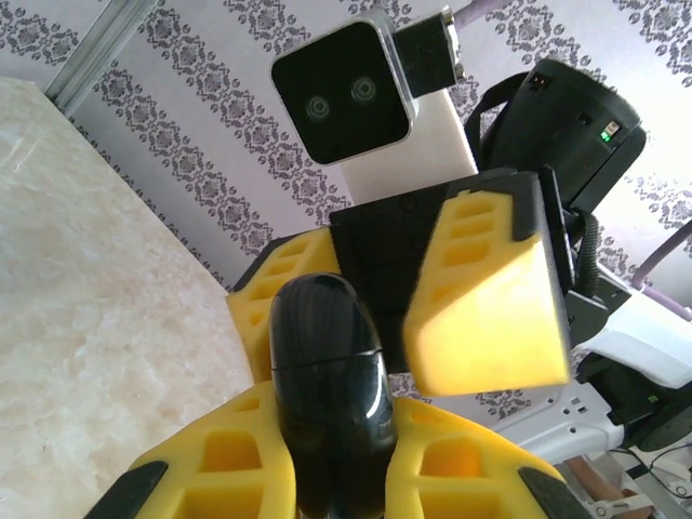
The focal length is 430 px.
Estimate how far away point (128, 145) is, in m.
0.757
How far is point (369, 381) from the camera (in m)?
0.070
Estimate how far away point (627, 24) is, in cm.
59.5
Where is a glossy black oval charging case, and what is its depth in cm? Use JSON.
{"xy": [327, 378], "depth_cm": 6.9}
